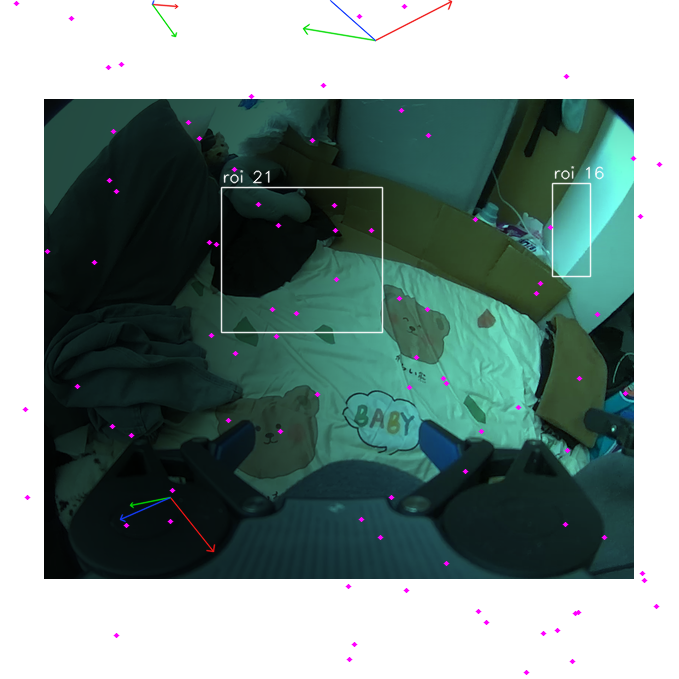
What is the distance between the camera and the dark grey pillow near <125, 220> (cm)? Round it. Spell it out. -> Forty centimetres.
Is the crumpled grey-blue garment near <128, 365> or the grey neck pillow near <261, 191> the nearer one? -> The crumpled grey-blue garment.
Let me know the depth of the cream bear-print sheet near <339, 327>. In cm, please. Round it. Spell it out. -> Sixty-six centimetres.
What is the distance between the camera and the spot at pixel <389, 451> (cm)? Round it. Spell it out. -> Fifty-three centimetres.
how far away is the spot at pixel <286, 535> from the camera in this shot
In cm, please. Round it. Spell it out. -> Five centimetres.
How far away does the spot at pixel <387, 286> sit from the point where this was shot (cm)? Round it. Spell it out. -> Seventy-three centimetres.
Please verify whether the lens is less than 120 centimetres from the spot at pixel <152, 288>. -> Yes.
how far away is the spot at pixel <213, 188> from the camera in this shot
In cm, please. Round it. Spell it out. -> Fifty-eight centimetres.
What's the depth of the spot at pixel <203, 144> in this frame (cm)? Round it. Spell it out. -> Fifty-three centimetres.
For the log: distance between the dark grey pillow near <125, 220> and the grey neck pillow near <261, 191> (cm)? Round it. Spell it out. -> Thirty-six centimetres.
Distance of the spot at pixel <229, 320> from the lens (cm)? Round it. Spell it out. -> Sixty-two centimetres.
